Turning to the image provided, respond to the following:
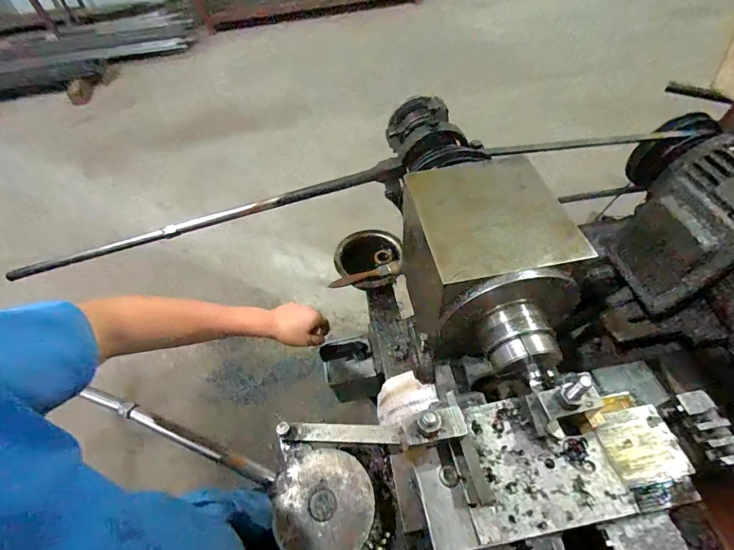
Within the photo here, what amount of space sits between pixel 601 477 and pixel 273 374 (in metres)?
1.237

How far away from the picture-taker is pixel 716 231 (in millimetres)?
425

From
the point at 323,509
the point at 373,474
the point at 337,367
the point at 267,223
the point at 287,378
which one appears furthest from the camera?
the point at 267,223

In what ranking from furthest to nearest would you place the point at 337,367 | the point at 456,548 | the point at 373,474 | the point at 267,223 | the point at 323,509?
the point at 267,223, the point at 337,367, the point at 373,474, the point at 323,509, the point at 456,548

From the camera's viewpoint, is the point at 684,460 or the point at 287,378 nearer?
the point at 684,460

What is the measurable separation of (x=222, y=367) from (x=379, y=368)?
0.938 meters

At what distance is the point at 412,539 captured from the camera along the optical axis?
35.2cm

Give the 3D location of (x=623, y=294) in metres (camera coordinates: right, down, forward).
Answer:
(0.379, 0.029, 0.550)

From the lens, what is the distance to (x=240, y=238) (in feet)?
5.481

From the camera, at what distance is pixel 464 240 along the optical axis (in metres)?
0.396

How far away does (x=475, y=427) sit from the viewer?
0.368 meters

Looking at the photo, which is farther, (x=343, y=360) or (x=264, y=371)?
(x=264, y=371)

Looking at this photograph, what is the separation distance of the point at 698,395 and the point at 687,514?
187 mm

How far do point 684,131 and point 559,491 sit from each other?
555 mm

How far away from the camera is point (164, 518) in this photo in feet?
1.332

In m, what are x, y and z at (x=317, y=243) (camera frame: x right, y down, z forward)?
(-0.245, -0.156, 1.829)

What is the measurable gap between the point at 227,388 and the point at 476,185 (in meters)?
1.254

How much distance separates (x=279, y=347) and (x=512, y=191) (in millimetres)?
1184

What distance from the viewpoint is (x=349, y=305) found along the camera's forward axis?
1.563 metres

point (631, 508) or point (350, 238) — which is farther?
point (350, 238)

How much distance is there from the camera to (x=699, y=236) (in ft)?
1.420

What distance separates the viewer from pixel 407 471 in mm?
378

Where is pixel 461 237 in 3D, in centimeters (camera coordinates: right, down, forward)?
(10.1, -4.0, 40.0)
